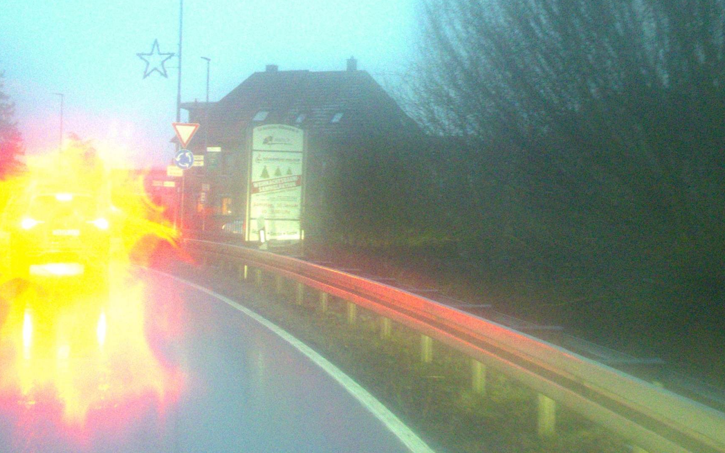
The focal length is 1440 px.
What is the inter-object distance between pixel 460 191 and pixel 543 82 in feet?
27.3

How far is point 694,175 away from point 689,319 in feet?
7.20

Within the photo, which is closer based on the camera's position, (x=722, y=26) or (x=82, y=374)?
(x=722, y=26)

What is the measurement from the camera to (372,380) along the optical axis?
40.5ft

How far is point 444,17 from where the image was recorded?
15167 millimetres

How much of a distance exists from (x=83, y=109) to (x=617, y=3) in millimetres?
28915

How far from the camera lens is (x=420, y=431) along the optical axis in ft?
31.1

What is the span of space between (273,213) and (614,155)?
14.2 meters

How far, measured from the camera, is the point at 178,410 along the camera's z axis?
42.5 meters

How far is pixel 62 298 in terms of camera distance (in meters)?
28.1

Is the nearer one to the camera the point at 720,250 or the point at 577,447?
the point at 577,447

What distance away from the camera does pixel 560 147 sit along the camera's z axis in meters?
15.5

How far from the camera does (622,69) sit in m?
13.6

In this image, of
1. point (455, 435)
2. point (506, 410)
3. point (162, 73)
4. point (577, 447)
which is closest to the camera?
point (577, 447)

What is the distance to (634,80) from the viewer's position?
45.7 feet

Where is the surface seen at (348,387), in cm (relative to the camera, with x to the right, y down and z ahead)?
(-12, 137, 1234)

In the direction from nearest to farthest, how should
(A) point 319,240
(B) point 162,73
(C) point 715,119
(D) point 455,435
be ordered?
(D) point 455,435 < (C) point 715,119 < (A) point 319,240 < (B) point 162,73

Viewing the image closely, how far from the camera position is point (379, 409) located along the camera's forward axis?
10756 mm

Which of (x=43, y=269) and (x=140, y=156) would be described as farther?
(x=140, y=156)

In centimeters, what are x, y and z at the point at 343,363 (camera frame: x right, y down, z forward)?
(-18, 129, 1358)

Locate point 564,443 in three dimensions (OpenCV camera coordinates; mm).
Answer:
(1291, 1379, 9200)

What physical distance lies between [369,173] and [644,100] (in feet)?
31.1

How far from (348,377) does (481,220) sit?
411 inches
